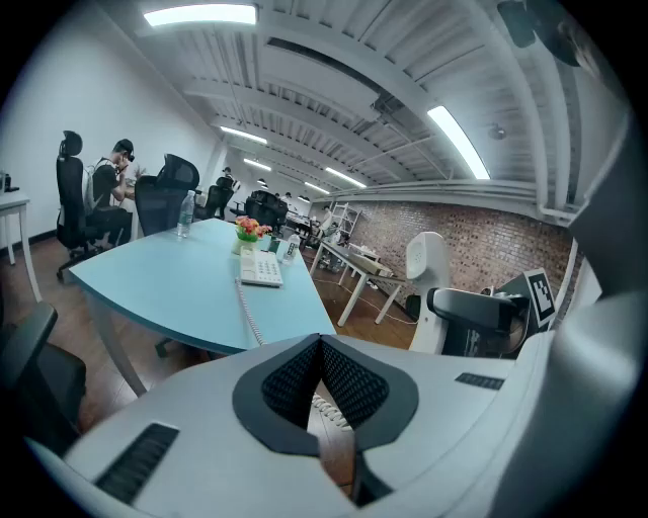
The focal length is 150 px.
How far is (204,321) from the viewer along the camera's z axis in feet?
0.939

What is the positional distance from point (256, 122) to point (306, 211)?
3.133m

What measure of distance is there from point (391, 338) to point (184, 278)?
2.170 meters

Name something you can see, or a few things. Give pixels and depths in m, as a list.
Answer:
- handset (426, 266): 0.142 m

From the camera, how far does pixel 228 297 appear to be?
0.398 m

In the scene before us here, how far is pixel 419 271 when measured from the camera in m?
0.151

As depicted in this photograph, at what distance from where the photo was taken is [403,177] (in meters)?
3.044

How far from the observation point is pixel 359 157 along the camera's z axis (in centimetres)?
344.2

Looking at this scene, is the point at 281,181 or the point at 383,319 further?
the point at 281,181

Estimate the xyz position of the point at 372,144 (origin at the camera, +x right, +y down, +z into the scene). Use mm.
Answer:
(1025, -2356, 2643)

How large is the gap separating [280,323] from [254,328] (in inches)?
3.29

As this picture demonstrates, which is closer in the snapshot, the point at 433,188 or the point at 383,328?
the point at 383,328

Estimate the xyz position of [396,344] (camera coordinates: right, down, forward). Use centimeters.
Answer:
(94.1, 110.2, 168.2)

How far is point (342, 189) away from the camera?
5.117 metres

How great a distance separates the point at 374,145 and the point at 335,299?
10.340 feet

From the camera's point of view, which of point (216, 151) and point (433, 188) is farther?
point (216, 151)

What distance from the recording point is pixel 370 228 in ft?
14.510

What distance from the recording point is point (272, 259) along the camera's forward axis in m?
0.659
